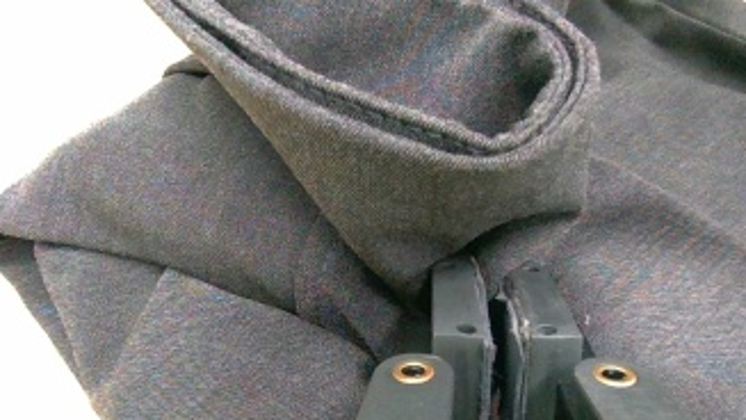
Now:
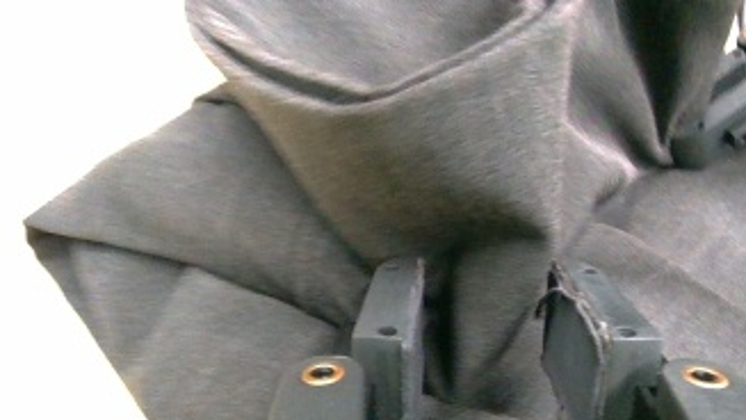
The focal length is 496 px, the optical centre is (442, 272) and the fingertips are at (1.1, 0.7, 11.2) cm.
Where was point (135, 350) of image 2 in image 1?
[108, 362]
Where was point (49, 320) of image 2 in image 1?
[5, 333]
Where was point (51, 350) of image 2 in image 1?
[8, 367]
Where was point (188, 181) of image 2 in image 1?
[168, 177]
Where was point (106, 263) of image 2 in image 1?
[68, 263]
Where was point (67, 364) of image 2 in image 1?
[27, 382]
